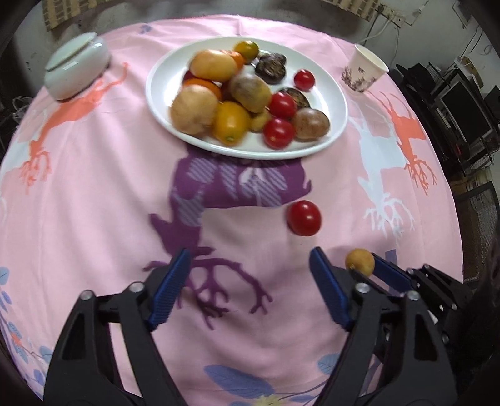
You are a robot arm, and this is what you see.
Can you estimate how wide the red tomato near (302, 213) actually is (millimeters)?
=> roughly 31 mm
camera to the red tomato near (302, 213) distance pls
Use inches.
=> roughly 6.2 in
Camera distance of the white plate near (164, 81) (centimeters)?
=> roughly 19.1 cm
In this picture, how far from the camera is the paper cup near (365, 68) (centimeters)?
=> roughly 21.5 cm
